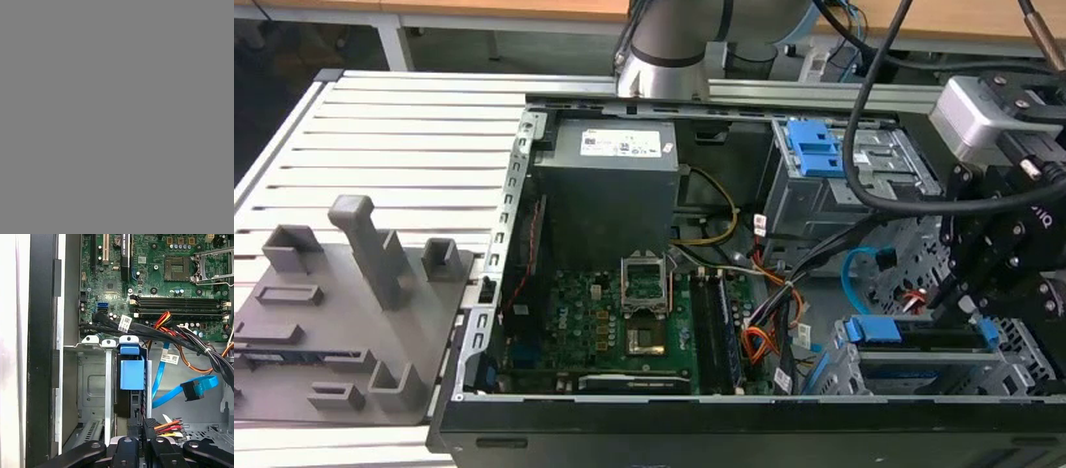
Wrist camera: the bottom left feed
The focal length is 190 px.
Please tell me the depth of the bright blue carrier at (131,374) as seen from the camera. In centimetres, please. Roughly 17.1 centimetres from the viewpoint.
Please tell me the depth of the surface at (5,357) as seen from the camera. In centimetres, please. Roughly 33.7 centimetres from the viewpoint.
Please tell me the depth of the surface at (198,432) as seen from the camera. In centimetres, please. Roughly 30.2 centimetres from the viewpoint.
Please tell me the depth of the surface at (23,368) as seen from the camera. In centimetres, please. Roughly 33.5 centimetres from the viewpoint.
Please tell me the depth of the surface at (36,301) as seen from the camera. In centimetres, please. Roughly 15.8 centimetres from the viewpoint.
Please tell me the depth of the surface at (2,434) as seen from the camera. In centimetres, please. Roughly 33.4 centimetres from the viewpoint.
